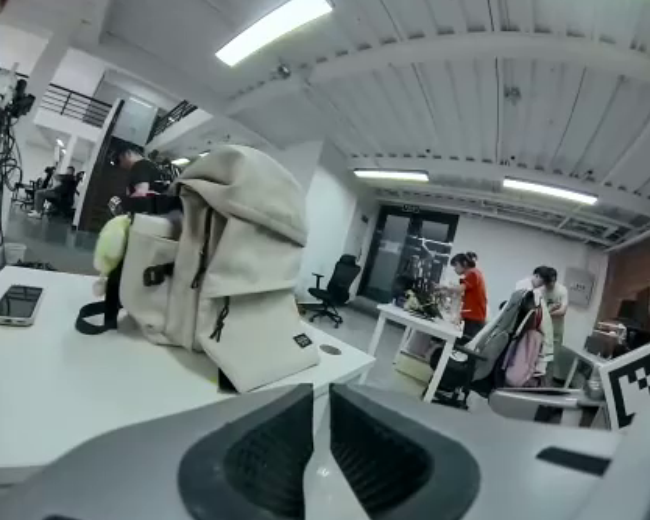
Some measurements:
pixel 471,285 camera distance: 2.13 m
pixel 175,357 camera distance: 0.31 m
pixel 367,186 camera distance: 4.85 m
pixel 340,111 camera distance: 2.80 m
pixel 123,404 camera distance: 0.18 m
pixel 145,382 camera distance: 0.23 m
